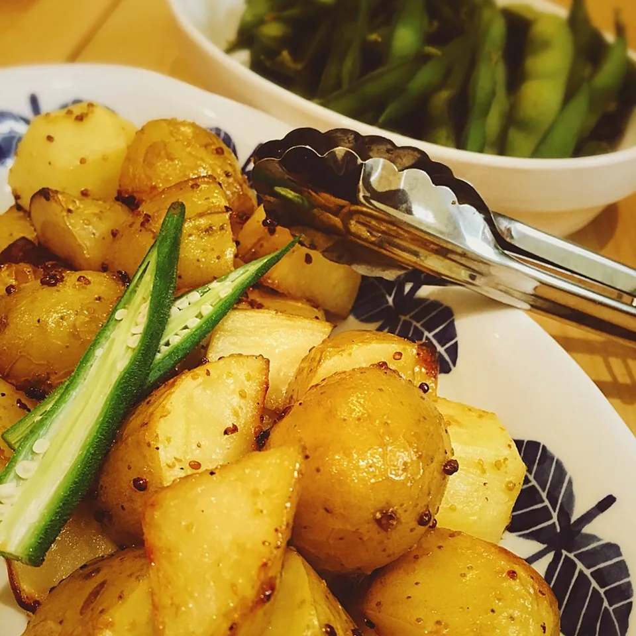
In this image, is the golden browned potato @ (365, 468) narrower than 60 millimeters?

yes

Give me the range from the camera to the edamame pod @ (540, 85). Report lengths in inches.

13 inches

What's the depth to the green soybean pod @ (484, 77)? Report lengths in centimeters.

33 centimeters

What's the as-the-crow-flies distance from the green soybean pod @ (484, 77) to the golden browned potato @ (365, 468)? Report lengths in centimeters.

18 centimeters

